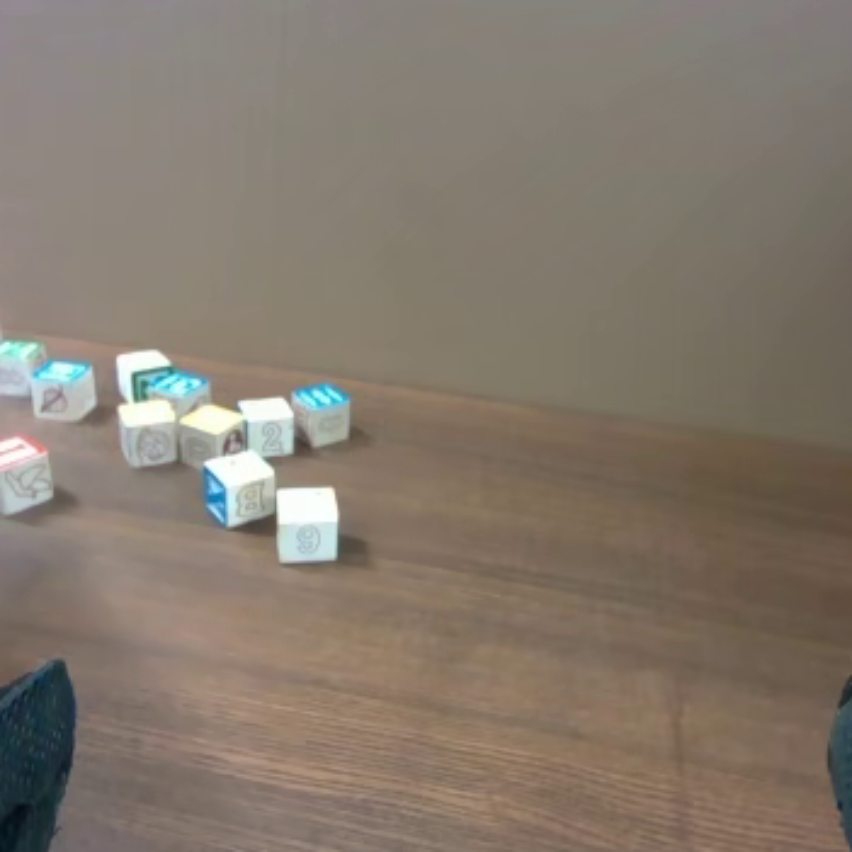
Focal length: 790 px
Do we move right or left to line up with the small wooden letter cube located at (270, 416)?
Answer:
left
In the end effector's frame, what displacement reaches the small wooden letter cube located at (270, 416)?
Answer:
left by 4.7 inches, down by 5.2 inches and forward by 15.3 inches
